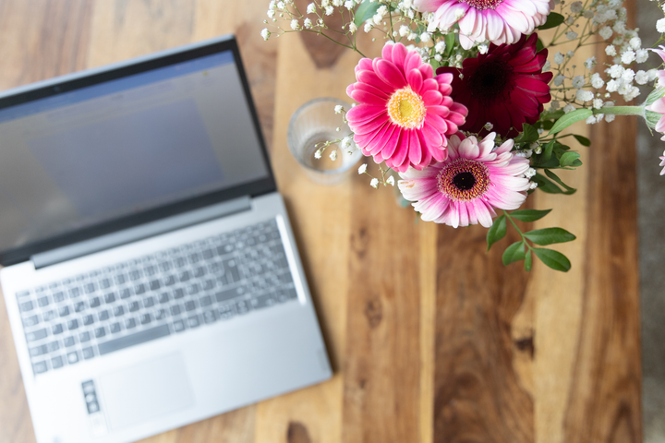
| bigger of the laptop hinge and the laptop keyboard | laptop keyboard |
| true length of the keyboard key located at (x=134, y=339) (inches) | 3 |
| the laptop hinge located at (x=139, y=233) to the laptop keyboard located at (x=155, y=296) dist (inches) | 3 |
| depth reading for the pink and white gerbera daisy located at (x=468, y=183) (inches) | 16 |
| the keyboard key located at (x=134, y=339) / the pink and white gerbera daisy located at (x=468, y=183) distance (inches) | 17 |
